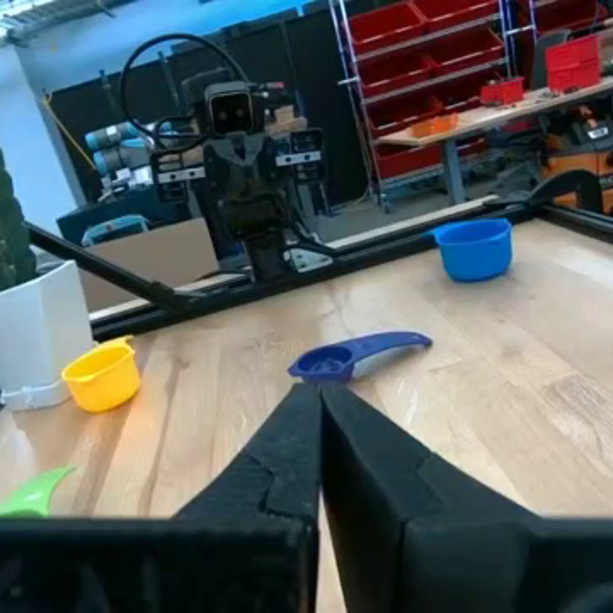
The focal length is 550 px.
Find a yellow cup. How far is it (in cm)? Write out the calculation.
Position in the image: (99, 377)
Edge pixels: (72, 395), (133, 362)
Apparent size = √((133 − 72)² + (395 − 362)²) = 69 px
Real size ≈ 7.0 cm
Distance from the camera = focal length × real size / apparent size = 550 × 7.0 / 69 = 55.8 cm
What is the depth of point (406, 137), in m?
2.946
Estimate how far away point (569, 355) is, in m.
0.420
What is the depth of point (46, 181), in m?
3.931
